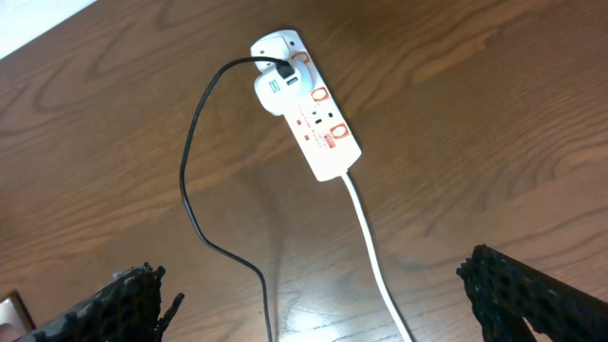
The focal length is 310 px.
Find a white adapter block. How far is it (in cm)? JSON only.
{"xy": [311, 113], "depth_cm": 39.1}
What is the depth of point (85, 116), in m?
0.471
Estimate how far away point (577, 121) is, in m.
0.366
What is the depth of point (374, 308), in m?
0.389
